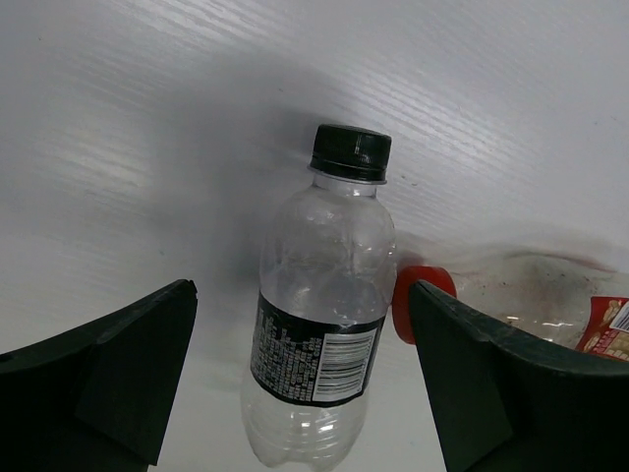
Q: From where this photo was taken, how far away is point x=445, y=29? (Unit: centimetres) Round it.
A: around 16 centimetres
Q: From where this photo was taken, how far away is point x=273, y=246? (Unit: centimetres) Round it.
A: around 15 centimetres
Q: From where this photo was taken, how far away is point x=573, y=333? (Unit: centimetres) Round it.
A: around 19 centimetres
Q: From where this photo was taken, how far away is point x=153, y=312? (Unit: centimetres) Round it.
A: around 11 centimetres
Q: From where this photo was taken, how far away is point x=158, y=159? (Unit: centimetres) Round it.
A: around 16 centimetres
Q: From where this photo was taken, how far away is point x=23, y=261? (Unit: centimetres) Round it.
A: around 17 centimetres
